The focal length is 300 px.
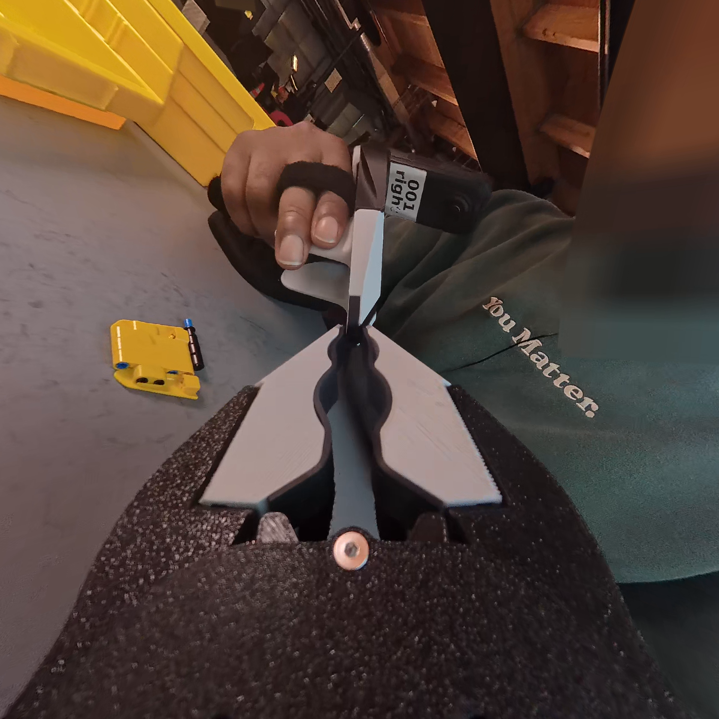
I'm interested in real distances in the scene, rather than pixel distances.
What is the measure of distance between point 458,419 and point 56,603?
0.439 ft

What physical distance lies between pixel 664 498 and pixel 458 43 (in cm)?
474.0

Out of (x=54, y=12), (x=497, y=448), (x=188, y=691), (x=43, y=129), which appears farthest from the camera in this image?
(x=54, y=12)

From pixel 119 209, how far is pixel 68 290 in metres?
0.109

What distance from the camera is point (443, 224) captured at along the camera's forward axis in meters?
0.246

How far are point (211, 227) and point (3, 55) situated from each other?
0.525ft

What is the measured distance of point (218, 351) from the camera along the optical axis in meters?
0.216

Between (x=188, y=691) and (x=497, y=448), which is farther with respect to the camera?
(x=497, y=448)

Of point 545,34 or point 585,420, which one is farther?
point 545,34

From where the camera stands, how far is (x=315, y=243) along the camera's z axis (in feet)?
0.508

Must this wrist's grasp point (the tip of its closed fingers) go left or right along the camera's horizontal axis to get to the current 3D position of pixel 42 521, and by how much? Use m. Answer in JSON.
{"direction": "left", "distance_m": 0.106}

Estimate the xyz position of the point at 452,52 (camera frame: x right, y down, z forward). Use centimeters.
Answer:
(103.0, -339.2, 333.9)

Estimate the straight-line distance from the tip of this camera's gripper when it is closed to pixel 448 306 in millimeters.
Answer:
202

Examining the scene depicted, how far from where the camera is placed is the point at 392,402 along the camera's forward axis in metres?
0.090

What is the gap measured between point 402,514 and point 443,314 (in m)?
0.277

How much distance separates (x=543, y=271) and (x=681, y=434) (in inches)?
6.63

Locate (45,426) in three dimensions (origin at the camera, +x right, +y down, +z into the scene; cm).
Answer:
(-12.1, 2.6, 11.6)

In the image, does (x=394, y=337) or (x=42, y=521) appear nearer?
(x=42, y=521)

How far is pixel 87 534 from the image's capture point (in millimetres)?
107

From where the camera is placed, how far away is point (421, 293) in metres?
0.369

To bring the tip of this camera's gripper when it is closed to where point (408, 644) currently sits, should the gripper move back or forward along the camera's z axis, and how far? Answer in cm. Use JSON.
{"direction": "back", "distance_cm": 11.1}

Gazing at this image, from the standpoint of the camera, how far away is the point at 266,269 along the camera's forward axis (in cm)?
32.9

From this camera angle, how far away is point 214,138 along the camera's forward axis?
1.131 feet

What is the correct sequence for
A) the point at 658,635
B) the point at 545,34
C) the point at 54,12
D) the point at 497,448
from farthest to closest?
the point at 545,34 → the point at 54,12 → the point at 658,635 → the point at 497,448

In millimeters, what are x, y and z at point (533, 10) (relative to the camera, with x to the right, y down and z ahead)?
(1827, -3671, 3175)

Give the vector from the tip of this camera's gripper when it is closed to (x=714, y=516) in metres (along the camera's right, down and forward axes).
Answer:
(0.226, 0.115, 0.040)

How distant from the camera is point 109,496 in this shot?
0.118 metres
